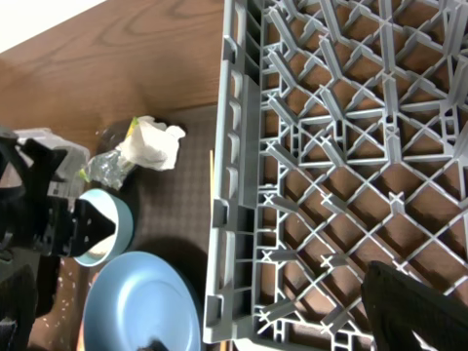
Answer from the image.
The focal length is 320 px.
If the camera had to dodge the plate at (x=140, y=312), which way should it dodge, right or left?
Right.

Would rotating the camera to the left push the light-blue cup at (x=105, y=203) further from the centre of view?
No.

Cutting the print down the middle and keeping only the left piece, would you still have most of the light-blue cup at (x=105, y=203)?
Yes.

